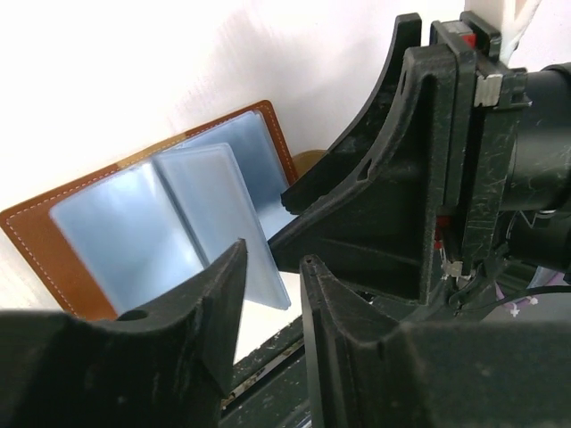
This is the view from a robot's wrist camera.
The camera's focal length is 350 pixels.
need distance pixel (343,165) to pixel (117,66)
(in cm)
13.1
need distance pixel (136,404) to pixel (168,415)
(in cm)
1.5
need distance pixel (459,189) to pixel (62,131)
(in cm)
18.7
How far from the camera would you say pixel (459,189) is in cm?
12.1
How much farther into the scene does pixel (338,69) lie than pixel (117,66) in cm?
6.0
